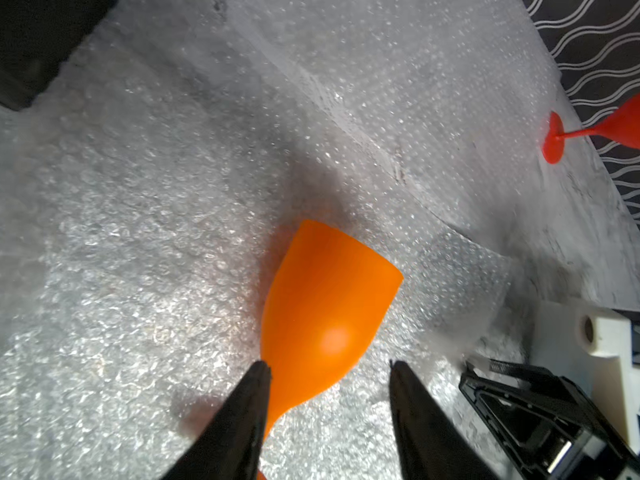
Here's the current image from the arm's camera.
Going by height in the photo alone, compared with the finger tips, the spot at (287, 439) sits lower.
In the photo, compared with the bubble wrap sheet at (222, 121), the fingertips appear lower.
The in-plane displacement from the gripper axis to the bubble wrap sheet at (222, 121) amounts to 7.9 centimeters to the left and 6.5 centimeters up.
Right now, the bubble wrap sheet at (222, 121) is 17.6 centimeters from the gripper tips.
